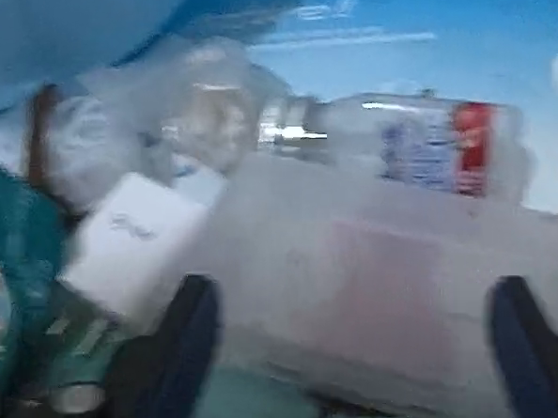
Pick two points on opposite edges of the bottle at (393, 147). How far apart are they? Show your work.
Real size ≈ 2.6 cm
Edge pixels: (389, 179), (400, 96)
Size in pixels = √((400 - 389)² + (179 - 96)²) = 84 px
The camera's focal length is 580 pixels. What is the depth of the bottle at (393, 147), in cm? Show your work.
Depth = focal length · real size / size in pixels = 580 · 2.6 / 84 = 18.0 cm
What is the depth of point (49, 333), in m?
0.163
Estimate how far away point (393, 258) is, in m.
0.149
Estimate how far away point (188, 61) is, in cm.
21.5
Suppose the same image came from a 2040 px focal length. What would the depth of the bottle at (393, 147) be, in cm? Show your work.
Depth = focal length · real size / size in pixels = 2040 · 2.6 / 84 = 63.1 cm
